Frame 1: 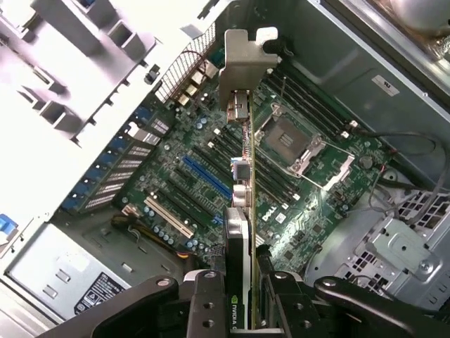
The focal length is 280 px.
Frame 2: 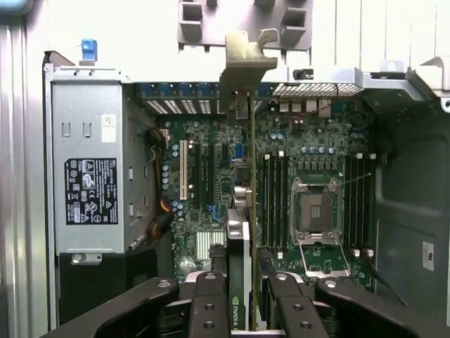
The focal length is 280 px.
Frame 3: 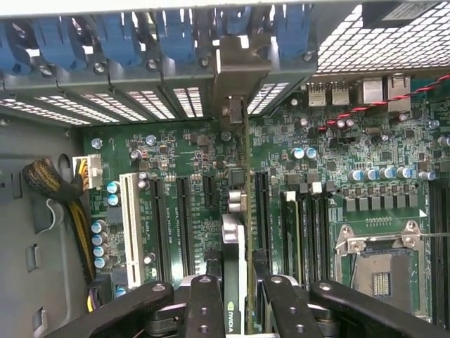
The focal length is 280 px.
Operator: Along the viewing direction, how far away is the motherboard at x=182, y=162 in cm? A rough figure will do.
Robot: approximately 22 cm
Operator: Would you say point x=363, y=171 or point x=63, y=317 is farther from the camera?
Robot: point x=363, y=171
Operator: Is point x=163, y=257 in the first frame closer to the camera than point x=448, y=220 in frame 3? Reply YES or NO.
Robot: NO
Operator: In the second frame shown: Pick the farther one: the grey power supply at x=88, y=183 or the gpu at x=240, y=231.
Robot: the grey power supply
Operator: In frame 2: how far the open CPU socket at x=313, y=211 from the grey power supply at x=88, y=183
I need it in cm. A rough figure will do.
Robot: approximately 31 cm
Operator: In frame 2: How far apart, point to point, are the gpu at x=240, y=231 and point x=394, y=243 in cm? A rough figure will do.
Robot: approximately 34 cm
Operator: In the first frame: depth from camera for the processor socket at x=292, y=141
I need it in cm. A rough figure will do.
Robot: approximately 41 cm
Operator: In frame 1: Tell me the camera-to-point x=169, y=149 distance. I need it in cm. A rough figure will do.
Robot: approximately 41 cm
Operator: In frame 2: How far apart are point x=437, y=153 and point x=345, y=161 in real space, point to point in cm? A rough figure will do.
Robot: approximately 13 cm
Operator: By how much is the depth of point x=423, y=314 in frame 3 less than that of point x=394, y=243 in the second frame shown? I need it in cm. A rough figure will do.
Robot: 15 cm
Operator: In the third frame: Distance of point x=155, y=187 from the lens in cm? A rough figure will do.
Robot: approximately 22 cm
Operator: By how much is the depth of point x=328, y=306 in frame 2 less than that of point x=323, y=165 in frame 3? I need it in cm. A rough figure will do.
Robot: 13 cm
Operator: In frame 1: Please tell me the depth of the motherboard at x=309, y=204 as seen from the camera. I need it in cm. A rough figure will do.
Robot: approximately 42 cm
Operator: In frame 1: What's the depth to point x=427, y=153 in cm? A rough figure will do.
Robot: approximately 36 cm
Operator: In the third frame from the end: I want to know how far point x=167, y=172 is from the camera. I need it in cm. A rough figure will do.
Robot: approximately 41 cm
